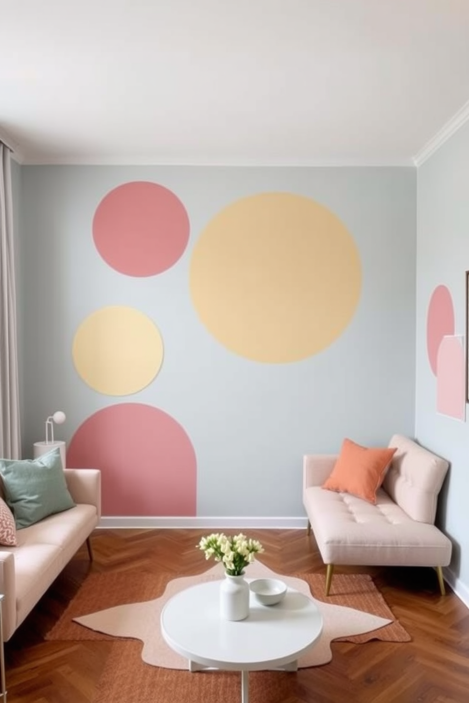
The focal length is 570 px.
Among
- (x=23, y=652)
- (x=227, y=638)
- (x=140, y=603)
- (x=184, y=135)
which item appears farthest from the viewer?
(x=184, y=135)

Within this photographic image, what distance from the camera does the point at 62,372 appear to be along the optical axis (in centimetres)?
443

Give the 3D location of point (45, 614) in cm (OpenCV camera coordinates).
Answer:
(-101, 141, 305)

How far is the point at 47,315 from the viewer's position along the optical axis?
14.5 ft

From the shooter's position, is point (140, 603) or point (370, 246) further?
point (370, 246)

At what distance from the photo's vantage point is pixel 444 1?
2.32m

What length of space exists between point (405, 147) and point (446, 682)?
11.1 ft

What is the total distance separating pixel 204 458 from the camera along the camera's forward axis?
4418mm

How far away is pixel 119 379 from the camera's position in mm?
4418

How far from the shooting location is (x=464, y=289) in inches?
135

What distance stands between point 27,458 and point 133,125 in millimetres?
2603

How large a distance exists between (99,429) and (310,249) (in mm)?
2147

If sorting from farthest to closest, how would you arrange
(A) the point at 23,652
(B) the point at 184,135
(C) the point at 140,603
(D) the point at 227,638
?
1. (B) the point at 184,135
2. (C) the point at 140,603
3. (A) the point at 23,652
4. (D) the point at 227,638

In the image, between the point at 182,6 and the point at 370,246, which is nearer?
the point at 182,6

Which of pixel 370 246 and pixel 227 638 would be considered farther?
pixel 370 246

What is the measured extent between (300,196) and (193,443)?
2.09m

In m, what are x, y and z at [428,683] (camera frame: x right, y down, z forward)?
(0.83, 1.43, 2.45)

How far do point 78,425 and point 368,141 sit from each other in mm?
3010

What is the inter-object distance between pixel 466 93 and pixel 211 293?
216 cm

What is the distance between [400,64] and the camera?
2867 millimetres

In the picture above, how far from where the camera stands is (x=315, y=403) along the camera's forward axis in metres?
4.43

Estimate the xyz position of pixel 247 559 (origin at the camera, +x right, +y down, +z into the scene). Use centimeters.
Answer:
(5, 86, 236)

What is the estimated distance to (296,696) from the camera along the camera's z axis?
236 centimetres
